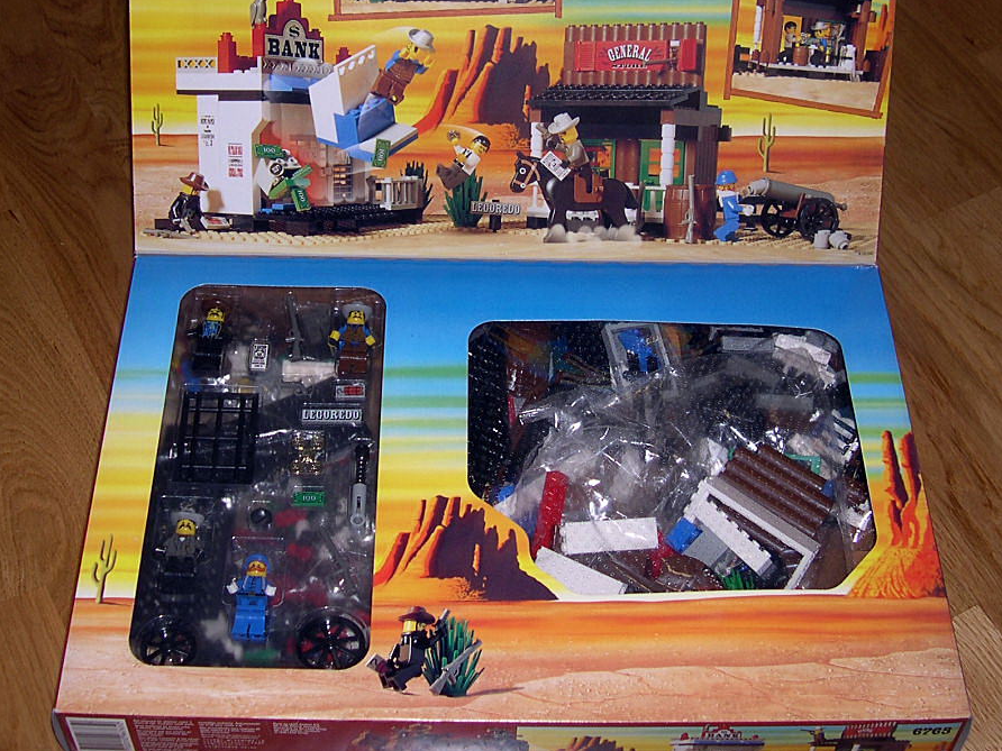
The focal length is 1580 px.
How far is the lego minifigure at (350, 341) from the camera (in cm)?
89.9
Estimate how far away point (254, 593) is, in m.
0.783
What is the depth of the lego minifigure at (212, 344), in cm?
89.8
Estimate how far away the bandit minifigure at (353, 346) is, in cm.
89.9
